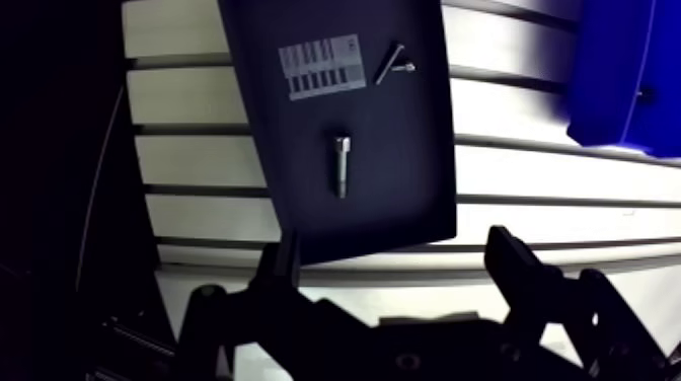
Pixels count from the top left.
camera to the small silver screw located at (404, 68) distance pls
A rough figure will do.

The camera is 235 mm from the small silver screw located at (404, 68).

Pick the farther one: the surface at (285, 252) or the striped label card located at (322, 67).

The more distant is the striped label card located at (322, 67).

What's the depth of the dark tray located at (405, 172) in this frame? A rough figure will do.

I'd estimate 279 mm.

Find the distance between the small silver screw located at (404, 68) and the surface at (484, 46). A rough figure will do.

They're about 64 mm apart.

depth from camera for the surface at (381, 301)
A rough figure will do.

I'd estimate 334 mm.

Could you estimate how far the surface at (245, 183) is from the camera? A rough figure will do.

It's 287 mm away.

